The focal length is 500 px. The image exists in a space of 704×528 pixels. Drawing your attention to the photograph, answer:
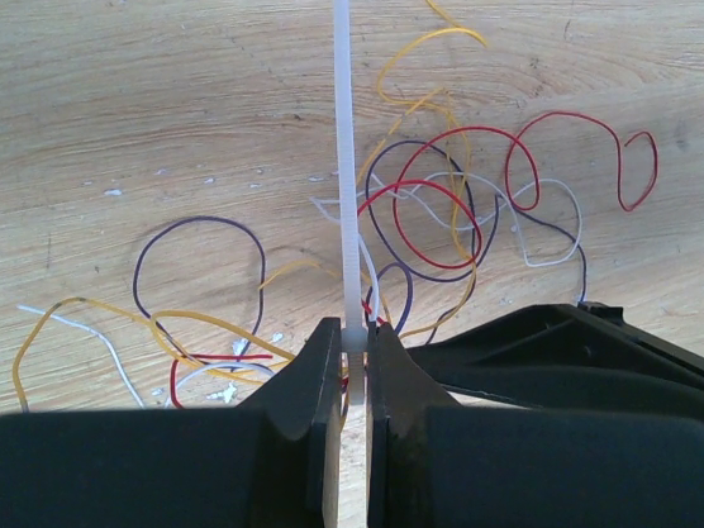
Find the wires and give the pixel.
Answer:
(456, 188)

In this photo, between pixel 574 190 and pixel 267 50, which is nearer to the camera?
pixel 267 50

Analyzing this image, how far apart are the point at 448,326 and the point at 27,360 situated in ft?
0.839

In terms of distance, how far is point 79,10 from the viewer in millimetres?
266

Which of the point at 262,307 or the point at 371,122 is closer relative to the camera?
the point at 262,307

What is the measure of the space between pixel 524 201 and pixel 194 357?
0.838 feet

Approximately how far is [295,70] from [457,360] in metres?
0.207

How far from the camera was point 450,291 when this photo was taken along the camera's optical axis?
347mm

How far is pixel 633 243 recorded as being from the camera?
1.335ft

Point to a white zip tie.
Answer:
(345, 124)

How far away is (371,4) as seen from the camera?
1.061 feet

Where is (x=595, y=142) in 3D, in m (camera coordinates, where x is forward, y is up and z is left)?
(0.391, 0.096, -0.193)

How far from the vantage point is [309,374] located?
98 mm

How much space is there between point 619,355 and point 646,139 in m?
0.315

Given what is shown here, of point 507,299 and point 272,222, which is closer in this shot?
point 272,222

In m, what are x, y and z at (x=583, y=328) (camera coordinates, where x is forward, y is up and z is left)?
(0.192, -0.025, -0.090)

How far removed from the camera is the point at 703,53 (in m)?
0.430

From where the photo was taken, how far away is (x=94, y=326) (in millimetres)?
270

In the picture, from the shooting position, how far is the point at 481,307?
357 millimetres
